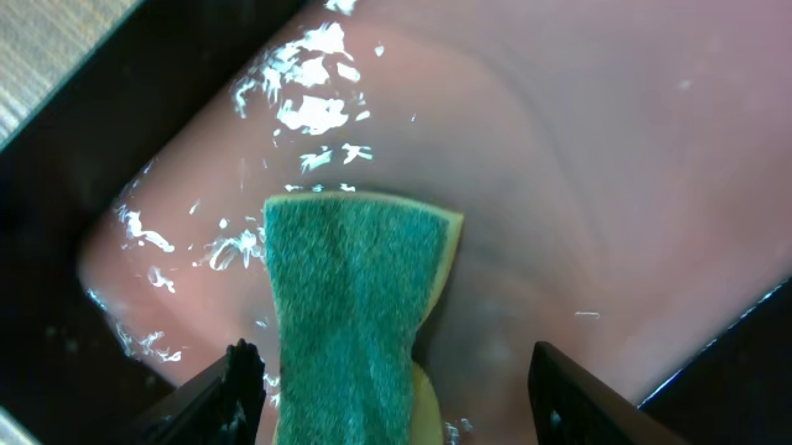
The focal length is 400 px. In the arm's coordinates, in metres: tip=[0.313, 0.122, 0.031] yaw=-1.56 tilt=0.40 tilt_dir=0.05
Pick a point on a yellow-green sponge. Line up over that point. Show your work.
Yellow-green sponge: at (361, 246)
Spot straight below the gripper: (394, 334)
Offset right in the picture ≈ -0.010 m
Offset up in the picture ≈ 0.025 m
Picture right, in the arm's axes = (cos(yaw), sin(yaw)) = (cos(-1.56), sin(-1.56)) = (0.011, -1.000)
Picture up, in the arm's axes = (-sin(yaw), cos(yaw)) = (1.000, 0.011)
Move = offset right · picture right + offset up · picture up = -0.010 · (0.011, -1.000) + 0.025 · (1.000, 0.011) = (0.025, 0.010) m
Goal = tip + move = (0.313, 0.122) + (0.025, 0.010) = (0.338, 0.132) m
Distance to move = √(0.025² + 0.010²) = 0.027 m
Lined up already (within 0.02 m)? 0.027 ≥ 0.02, so no
